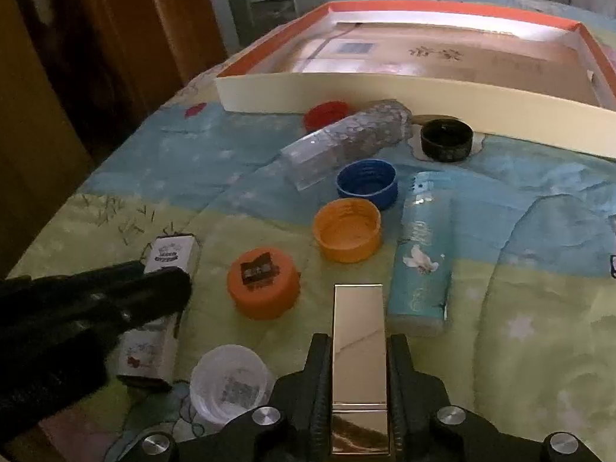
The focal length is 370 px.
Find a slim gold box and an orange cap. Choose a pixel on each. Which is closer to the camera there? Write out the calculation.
Slim gold box: pixel (360, 375), depth ≈ 10.4 cm
Orange cap: pixel (261, 276), depth ≈ 14.6 cm
Compare the depths: 10.4 < 14.6
Closer to the camera: slim gold box
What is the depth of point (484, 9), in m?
0.324
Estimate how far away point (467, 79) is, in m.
0.258
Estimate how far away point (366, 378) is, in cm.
10.3
